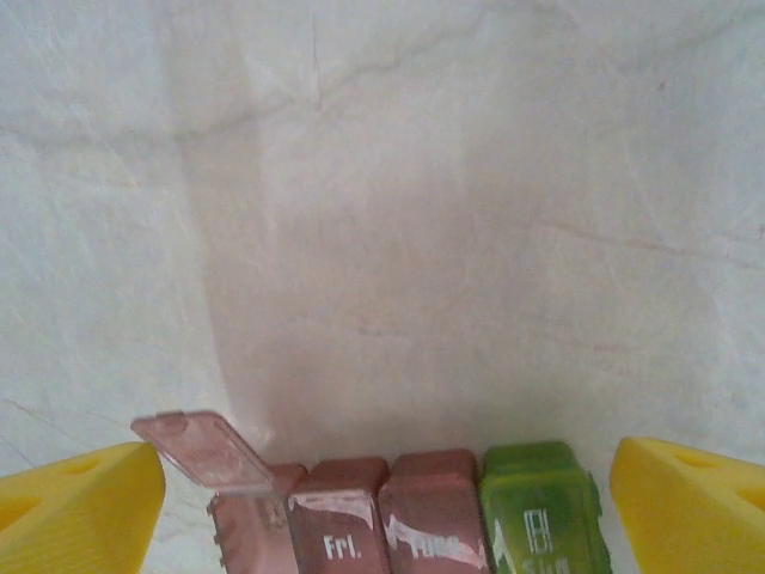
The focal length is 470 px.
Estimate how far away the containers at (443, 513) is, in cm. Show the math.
True span ≈ 2.8 cm
Edge pixels: (382, 520), (480, 510)
Apparent span = √((480 − 382)² + (520 − 510)²) = 99 px
Depth = focal length × true span / apparent span = 470 × 2.8 / 99 = 13.3 cm
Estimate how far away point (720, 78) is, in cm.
11.9
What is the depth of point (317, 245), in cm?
15.0
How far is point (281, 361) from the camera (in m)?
0.159
